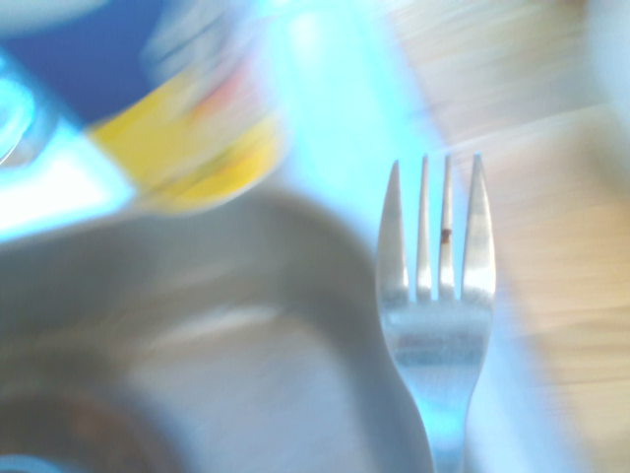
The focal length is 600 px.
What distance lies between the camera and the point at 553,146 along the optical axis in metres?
0.283

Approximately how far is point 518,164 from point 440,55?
0.217 feet

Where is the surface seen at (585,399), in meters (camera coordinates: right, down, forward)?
(0.114, 0.072, 0.256)

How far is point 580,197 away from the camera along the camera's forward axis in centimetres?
27.7

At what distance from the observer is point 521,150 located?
0.283 m

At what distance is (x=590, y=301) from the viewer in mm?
266

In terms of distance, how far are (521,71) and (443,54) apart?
0.125 feet

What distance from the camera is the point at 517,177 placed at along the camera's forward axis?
0.279 meters

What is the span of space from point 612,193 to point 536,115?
0.050m

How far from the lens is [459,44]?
298 mm

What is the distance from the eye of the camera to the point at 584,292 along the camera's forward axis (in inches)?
10.52

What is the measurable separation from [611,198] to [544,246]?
0.130 ft

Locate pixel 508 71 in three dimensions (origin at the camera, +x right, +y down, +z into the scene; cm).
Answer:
(9.3, -7.8, 29.3)

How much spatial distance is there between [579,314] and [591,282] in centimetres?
1.6

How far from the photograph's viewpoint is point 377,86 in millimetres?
290

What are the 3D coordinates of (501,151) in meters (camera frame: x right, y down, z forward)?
(0.087, -0.038, 0.283)

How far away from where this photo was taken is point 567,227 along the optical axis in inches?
10.79

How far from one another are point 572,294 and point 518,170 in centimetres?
6.1
